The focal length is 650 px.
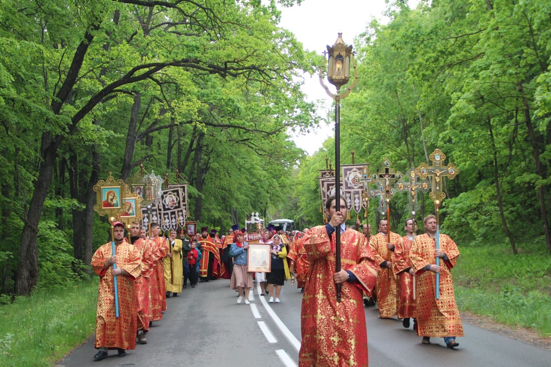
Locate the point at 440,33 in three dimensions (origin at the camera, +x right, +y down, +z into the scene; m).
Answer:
(5.92, -5.40, 23.45)

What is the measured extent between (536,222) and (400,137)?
14.2 meters

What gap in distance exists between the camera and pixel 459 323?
9.64 metres

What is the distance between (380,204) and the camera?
2171 cm

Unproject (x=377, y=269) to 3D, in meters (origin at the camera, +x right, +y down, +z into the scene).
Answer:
(0.99, 0.84, 6.31)

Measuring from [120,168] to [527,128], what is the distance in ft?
58.6

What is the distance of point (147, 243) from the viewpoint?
1044 cm

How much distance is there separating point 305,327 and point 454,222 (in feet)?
71.1

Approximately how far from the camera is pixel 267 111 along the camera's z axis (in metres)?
22.8

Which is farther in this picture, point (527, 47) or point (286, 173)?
point (286, 173)

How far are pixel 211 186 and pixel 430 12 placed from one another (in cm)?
1701

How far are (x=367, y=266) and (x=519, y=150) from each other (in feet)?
67.0

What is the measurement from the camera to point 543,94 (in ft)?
51.3

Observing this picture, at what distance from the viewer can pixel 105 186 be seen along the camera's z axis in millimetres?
11282

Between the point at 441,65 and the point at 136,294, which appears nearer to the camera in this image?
the point at 136,294

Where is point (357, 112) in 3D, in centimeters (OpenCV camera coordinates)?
(515, -447, 4093)

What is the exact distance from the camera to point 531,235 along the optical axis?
84.3 feet

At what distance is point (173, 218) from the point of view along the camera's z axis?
81.6 feet

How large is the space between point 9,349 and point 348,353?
5433 mm

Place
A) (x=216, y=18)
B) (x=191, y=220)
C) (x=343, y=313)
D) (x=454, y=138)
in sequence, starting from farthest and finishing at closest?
(x=191, y=220)
(x=454, y=138)
(x=216, y=18)
(x=343, y=313)

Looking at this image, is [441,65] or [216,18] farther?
[441,65]

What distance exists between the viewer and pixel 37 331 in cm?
1053

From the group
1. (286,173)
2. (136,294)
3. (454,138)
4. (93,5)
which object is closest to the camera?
(136,294)
